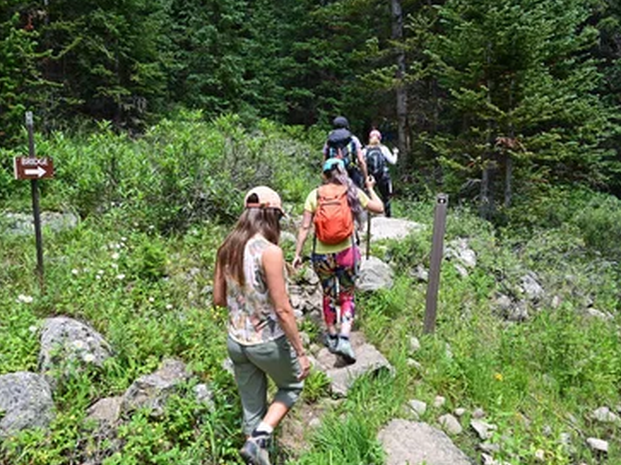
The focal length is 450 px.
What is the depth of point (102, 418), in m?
3.710
